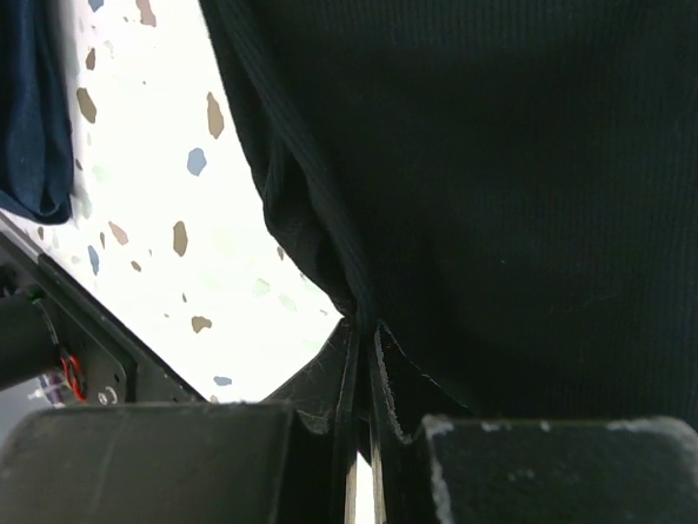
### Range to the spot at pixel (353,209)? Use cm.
15.2

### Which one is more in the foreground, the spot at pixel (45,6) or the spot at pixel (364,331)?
spot at pixel (364,331)

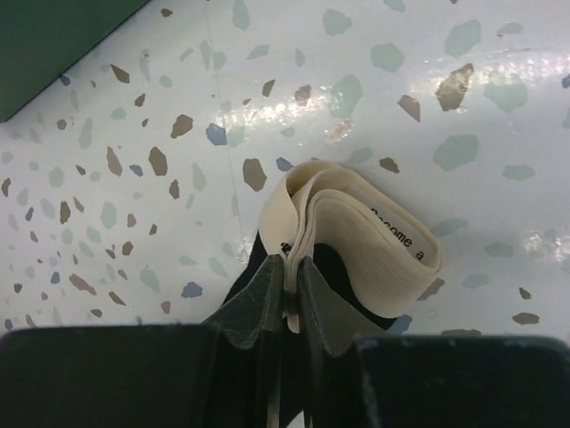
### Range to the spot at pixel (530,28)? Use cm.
14.6

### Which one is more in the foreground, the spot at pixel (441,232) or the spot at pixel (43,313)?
spot at pixel (441,232)

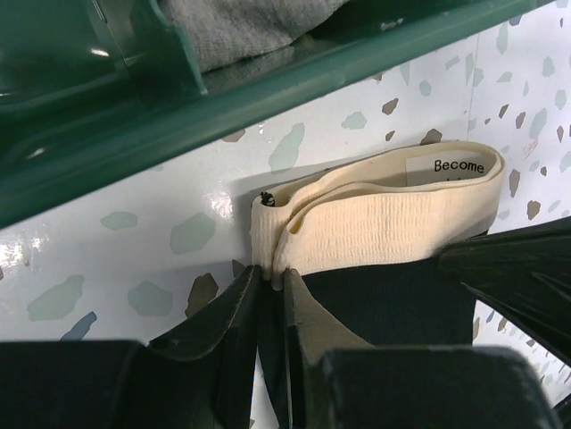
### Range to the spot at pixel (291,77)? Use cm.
5.0

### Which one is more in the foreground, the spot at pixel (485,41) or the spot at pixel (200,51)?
spot at pixel (200,51)

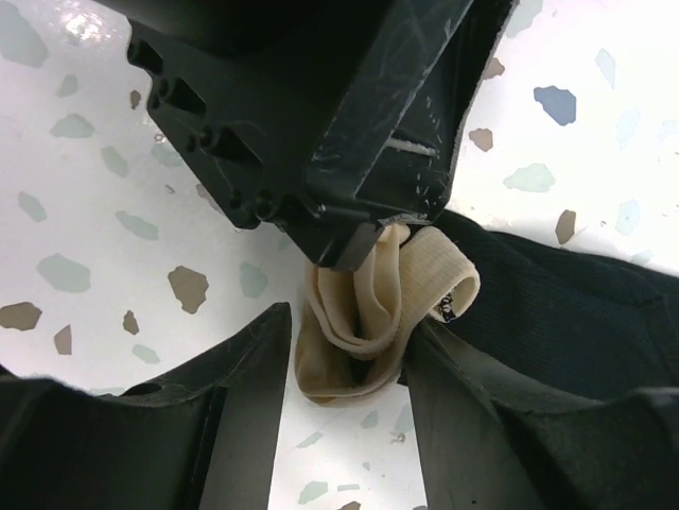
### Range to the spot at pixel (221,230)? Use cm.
15.9

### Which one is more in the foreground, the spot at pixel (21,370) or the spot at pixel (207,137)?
spot at pixel (207,137)

